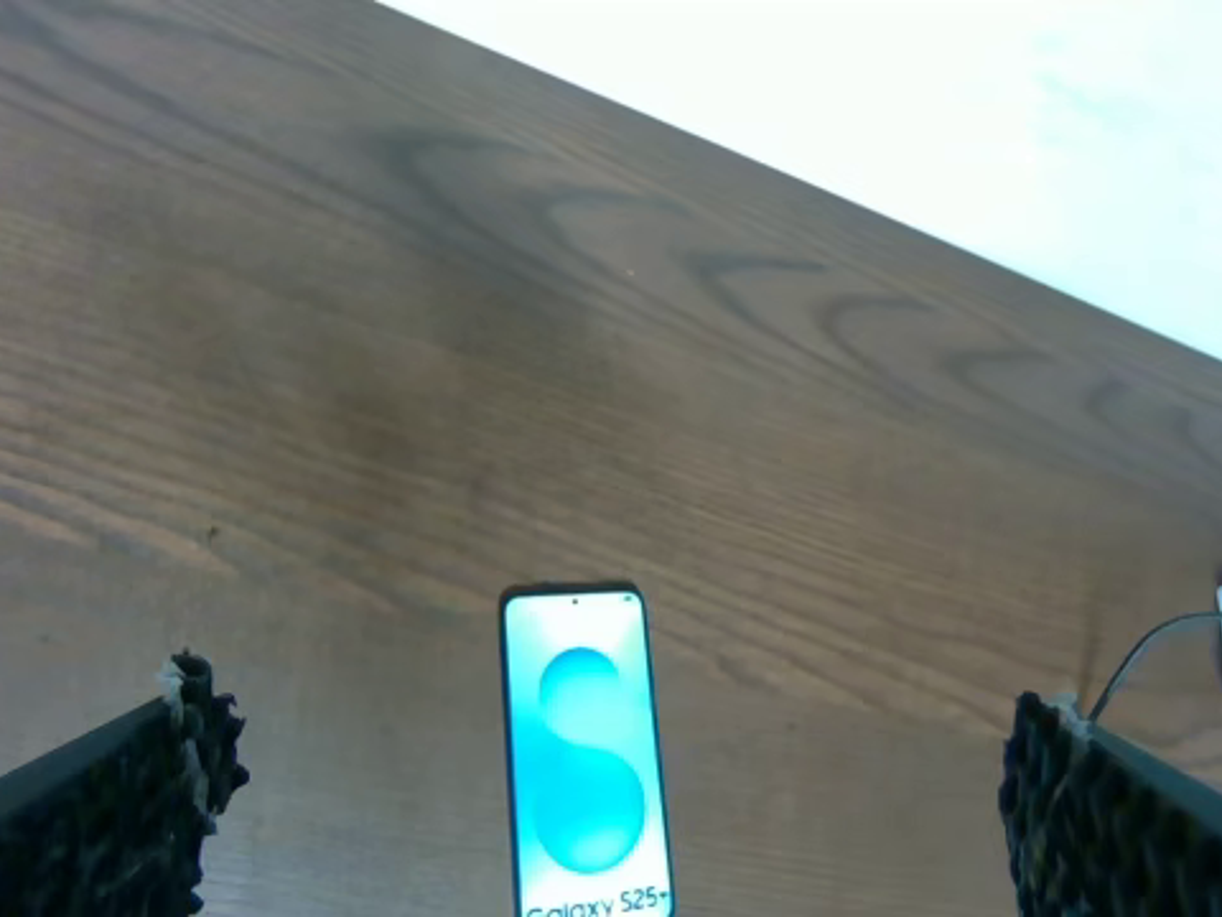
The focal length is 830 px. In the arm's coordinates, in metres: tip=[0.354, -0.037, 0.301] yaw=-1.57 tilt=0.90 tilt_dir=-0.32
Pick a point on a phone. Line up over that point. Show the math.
Phone: pixel (594, 869)
Spot straight below the gripper: (352, 776)
Error right in the image ≈ 0.111 m
Error up in the image ≈ -0.038 m
Image right, in the arm's axes = (cos(yaw), sin(yaw)) = (cos(-1.57), sin(-1.57)) = (0.001, -1.000)
Image up, in the arm's axes = (-sin(yaw), cos(yaw)) = (1.000, 0.001)
Move = error right × image right + error up × image up = 0.111 × (0.001, -1.000) + (-0.038) × (1.000, 0.001) = (-0.038, -0.111) m
Target = tip + move = (0.354, -0.037) + (-0.038, -0.111) = (0.316, -0.148) m
Length of the move = √((-0.038)² + (-0.111)²) = 0.117 m
Already lined up (within 0.02 m)? 0.117 ≥ 0.02, so no
